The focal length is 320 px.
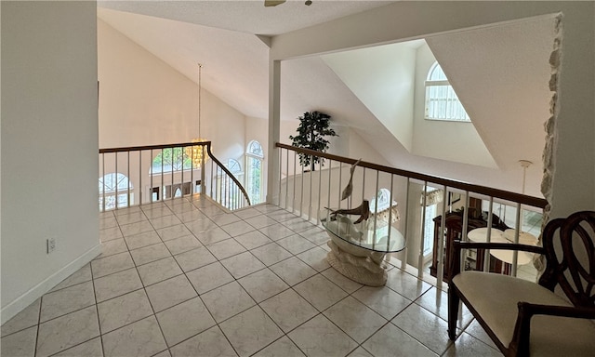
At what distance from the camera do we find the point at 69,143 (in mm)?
2623

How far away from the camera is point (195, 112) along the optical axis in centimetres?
945

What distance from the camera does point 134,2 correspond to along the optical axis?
323cm

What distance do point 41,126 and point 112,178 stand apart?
22.7 feet

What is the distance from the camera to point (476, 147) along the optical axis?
517cm

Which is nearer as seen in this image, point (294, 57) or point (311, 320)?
point (311, 320)

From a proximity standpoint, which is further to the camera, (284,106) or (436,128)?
(284,106)

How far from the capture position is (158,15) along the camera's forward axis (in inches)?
145

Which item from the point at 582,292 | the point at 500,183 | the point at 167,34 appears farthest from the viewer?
the point at 167,34

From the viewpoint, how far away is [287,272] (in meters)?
2.91

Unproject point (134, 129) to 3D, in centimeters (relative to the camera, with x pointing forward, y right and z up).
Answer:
(829, -420, 126)

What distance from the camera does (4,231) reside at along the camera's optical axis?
212 cm

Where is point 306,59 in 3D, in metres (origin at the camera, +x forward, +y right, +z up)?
(4.96, 0.14, 1.83)

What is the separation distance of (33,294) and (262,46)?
4144 mm

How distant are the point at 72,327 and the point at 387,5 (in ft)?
11.7

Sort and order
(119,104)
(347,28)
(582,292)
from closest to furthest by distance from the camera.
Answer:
(582,292) → (347,28) → (119,104)

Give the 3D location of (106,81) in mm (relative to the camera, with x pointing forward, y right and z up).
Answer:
(7637, -4526, 2302)

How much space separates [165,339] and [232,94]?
758 cm

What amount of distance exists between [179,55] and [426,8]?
6.36 meters

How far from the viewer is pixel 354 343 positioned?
2.07 metres

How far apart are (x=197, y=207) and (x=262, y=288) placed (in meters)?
2.39

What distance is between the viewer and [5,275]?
7.06 ft

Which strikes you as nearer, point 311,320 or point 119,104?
point 311,320
